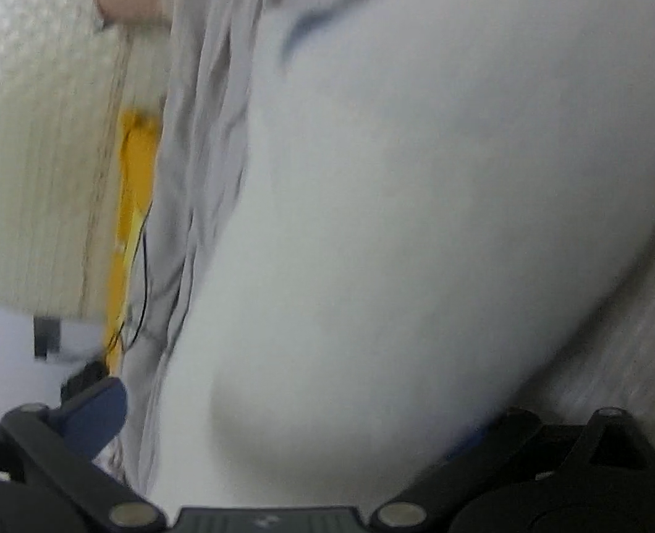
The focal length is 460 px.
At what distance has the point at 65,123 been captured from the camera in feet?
2.976

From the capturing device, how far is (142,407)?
0.725m

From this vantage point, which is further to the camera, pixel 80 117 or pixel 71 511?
pixel 80 117

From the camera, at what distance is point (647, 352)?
0.088 meters

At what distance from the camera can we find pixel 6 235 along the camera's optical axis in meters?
0.964

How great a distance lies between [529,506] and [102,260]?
3.892ft

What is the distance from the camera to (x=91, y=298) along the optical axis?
1110 mm

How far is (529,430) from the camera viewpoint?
0.082 meters

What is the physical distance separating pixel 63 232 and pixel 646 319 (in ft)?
3.888

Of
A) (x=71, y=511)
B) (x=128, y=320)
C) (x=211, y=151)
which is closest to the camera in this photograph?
(x=71, y=511)

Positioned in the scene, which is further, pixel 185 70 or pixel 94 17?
pixel 94 17

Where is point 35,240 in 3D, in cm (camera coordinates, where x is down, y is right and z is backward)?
(-6.9, -74.0, -99.6)

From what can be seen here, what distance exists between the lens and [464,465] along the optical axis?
0.072 m

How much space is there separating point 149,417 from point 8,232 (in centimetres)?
67.4

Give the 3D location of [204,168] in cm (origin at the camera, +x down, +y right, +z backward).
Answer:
(-12.7, -15.6, -56.4)

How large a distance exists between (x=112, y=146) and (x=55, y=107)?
17.4 cm

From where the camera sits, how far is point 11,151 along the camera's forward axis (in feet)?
2.904

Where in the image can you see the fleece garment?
[435, 237]
